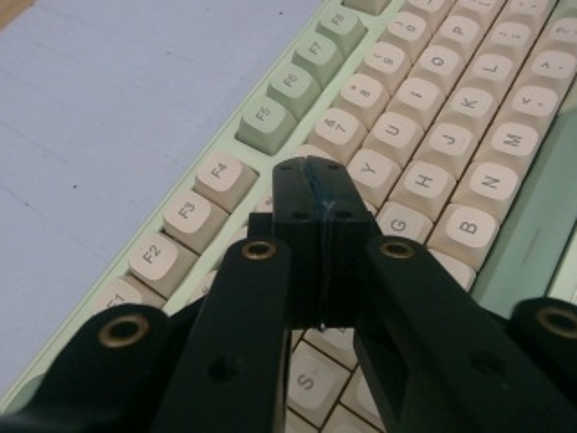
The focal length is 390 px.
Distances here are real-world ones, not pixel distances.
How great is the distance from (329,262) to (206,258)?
6.2 cm

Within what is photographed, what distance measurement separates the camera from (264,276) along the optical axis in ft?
0.234

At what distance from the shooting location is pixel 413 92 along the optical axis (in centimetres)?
15.0

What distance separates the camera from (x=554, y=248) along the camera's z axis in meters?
0.118

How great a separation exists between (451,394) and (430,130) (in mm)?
114

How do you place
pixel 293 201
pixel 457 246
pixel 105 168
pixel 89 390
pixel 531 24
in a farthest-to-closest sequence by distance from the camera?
pixel 105 168, pixel 531 24, pixel 457 246, pixel 293 201, pixel 89 390

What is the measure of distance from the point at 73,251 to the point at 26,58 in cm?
17.0

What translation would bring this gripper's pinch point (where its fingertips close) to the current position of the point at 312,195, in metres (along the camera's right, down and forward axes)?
(0.002, -0.001, -0.010)

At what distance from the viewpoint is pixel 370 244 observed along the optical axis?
0.082m

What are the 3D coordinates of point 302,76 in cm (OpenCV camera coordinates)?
(0.5, -5.6, 15.7)

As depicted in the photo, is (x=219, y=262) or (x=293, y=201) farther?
(x=219, y=262)

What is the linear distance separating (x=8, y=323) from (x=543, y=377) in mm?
205

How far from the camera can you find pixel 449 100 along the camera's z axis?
148 mm

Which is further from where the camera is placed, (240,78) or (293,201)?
(240,78)

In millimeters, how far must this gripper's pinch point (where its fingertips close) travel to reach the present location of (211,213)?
43

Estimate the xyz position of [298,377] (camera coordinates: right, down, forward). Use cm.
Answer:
(0.3, 4.7, 11.3)

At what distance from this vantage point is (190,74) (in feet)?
0.746

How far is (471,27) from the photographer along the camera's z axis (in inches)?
6.30

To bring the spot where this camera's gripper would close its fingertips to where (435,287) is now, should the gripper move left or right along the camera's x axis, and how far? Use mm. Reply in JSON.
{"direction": "right", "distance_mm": 22}

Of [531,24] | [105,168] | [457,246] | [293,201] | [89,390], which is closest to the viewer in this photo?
[89,390]

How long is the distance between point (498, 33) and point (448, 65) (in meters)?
0.026

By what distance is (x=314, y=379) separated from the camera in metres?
0.112

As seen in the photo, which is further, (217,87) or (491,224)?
(217,87)

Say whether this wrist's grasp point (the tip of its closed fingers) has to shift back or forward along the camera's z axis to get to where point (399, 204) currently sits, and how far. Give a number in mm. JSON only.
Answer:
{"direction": "forward", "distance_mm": 23}

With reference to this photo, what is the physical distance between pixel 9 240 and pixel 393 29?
21.0 centimetres

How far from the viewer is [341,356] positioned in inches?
4.51

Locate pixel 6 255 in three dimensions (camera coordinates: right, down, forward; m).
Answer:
(-0.142, 0.019, 0.193)
